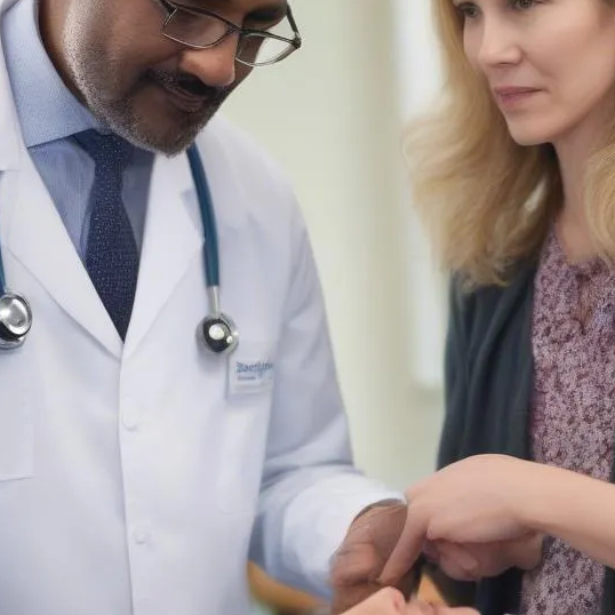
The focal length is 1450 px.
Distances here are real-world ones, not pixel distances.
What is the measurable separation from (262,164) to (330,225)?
2873mm

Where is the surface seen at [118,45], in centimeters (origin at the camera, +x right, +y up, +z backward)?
(-19, 26, -146)

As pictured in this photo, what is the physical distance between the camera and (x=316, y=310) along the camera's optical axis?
5.83 ft

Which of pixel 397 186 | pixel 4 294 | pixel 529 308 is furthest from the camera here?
pixel 397 186

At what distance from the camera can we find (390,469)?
15.1ft

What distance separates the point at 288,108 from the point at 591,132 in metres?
3.08

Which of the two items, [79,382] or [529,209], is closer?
[79,382]

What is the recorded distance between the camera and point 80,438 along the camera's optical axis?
1.45 m

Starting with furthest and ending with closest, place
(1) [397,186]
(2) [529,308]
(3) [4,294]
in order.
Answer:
(1) [397,186]
(2) [529,308]
(3) [4,294]

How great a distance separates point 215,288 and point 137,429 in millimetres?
191

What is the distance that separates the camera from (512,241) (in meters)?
1.74

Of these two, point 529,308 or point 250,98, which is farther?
point 250,98

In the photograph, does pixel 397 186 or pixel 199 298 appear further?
pixel 397 186

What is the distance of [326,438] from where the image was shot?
1764 mm

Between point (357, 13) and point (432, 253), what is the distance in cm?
276

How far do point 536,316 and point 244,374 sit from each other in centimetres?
35

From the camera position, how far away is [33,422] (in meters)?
1.43

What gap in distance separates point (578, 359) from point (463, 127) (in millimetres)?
365

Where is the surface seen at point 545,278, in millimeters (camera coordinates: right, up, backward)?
(277, 34, -1694)

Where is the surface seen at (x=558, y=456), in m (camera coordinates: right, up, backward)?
(0.27, -0.16, -1.59)

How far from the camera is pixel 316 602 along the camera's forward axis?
184cm

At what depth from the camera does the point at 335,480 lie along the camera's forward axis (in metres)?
1.68

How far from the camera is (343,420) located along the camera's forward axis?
1791mm
